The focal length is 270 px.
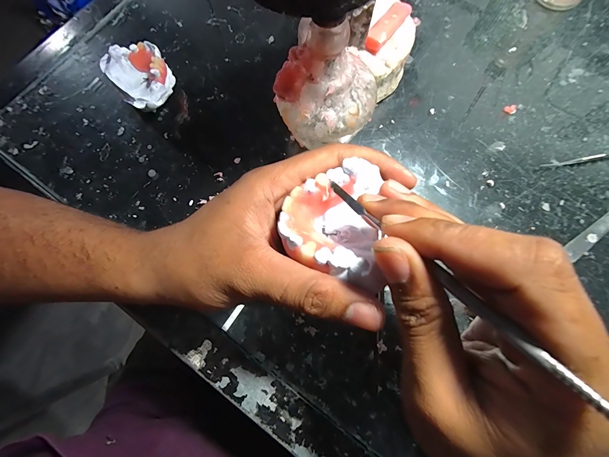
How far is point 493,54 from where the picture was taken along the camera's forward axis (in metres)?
0.262

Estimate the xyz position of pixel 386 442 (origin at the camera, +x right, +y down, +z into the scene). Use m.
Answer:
(0.056, 0.146, 0.182)

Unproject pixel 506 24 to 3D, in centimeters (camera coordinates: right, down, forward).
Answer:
(20.5, -20.7, 27.1)

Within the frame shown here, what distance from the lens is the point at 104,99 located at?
25.7cm

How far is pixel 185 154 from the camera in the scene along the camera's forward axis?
240mm

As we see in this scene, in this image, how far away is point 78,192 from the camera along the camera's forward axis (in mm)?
235

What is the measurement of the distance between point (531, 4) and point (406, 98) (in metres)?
0.180

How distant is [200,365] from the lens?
0.198 m

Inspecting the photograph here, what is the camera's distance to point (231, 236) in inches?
5.22

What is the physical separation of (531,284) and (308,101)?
0.533ft

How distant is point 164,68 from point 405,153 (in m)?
0.231

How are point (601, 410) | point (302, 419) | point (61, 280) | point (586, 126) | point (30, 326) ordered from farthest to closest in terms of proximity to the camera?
point (30, 326), point (586, 126), point (302, 419), point (61, 280), point (601, 410)

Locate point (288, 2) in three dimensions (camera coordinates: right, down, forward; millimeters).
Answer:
(-7, -100, 118)

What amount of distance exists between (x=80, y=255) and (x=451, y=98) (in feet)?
1.032

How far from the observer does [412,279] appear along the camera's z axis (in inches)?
3.77

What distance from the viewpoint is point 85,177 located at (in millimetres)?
239

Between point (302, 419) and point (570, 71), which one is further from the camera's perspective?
point (570, 71)

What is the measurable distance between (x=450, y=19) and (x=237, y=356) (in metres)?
0.375

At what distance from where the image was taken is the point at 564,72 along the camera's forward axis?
0.253m

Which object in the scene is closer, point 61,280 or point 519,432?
point 519,432

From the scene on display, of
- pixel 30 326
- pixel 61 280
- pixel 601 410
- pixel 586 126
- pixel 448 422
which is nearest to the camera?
pixel 601 410

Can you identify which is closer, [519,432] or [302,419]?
[519,432]

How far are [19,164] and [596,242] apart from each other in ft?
1.642
